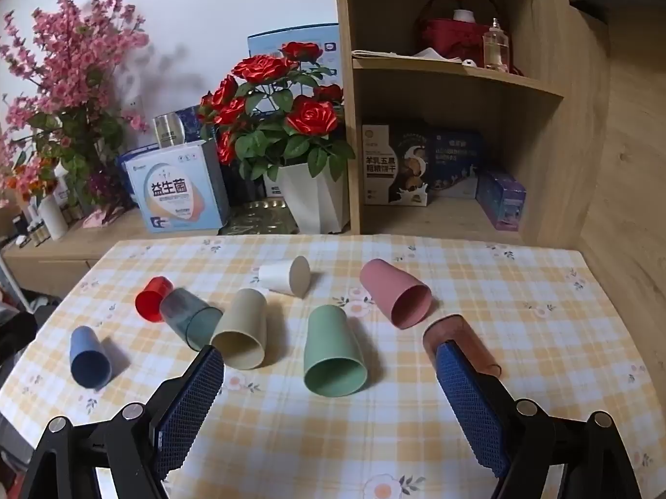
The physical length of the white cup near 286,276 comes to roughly 8.6 centimeters.
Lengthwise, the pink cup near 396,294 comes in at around 12.1 centimeters.
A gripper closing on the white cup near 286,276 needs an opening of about 5.5 centimeters.
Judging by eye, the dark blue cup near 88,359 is 37.0 centimeters from the camera.
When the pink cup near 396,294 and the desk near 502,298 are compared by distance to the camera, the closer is the pink cup.
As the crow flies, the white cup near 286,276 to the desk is 35.9 centimeters.
